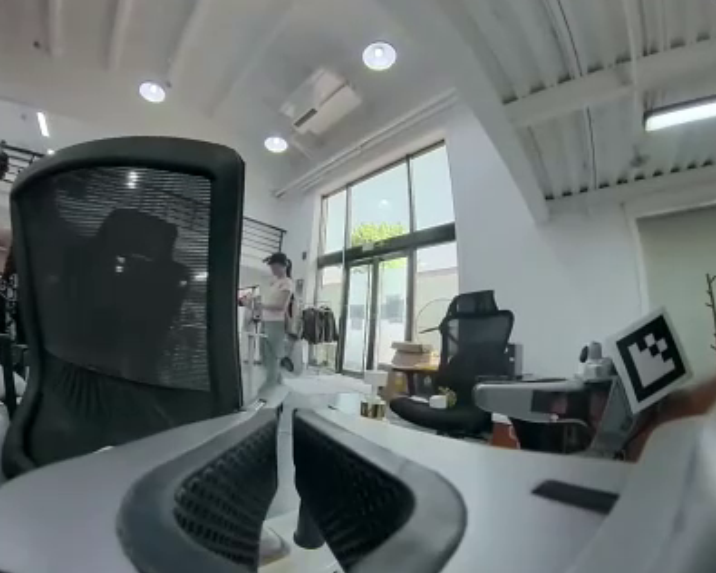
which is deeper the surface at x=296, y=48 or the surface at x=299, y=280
The surface at x=299, y=280 is deeper.

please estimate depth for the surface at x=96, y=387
It's 0.9 feet away.

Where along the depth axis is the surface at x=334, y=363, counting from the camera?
Looks like 18.0 feet.

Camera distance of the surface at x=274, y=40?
That's 11.4 feet.

